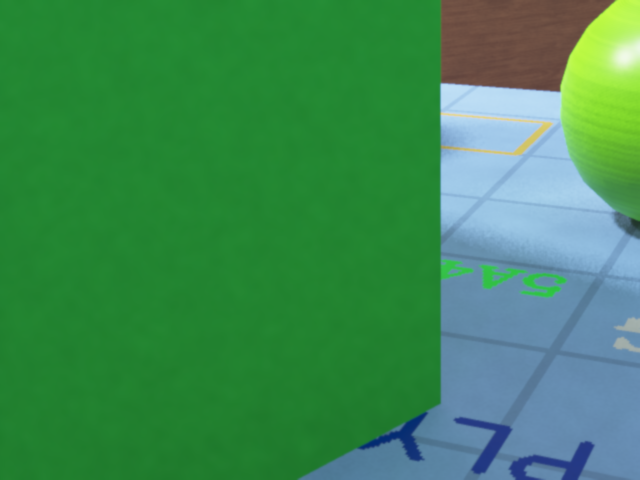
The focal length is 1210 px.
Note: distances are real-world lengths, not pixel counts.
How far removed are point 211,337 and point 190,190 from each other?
1.08 inches

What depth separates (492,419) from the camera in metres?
0.254

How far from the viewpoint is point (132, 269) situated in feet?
0.640

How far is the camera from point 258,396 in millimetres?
222

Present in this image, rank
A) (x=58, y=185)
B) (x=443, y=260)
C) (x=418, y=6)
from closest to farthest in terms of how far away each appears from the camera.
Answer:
(x=58, y=185) → (x=418, y=6) → (x=443, y=260)

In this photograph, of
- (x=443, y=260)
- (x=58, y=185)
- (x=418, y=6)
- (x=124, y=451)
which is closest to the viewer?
(x=58, y=185)

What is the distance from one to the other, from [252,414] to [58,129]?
70 mm

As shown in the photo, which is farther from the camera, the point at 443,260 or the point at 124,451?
the point at 443,260

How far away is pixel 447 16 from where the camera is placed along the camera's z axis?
3385mm

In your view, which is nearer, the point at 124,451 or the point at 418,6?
the point at 124,451

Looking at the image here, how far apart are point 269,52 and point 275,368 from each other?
0.058m

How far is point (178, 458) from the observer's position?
0.212 meters

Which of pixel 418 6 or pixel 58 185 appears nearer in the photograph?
pixel 58 185

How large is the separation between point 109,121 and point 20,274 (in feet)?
0.088

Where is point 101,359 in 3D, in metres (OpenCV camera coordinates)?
(-0.035, 0.019, 0.195)

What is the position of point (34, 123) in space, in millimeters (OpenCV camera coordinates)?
(-41, -17, 176)

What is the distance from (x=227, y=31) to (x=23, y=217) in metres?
0.046

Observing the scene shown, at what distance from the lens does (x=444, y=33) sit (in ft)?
11.149

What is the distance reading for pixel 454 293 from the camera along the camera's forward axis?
0.316m

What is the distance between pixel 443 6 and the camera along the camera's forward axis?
3370 millimetres

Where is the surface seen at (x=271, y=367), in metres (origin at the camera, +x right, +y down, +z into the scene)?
(-0.009, 0.023, 0.222)

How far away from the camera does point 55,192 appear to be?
0.596 feet

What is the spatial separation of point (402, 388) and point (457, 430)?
0.014 metres
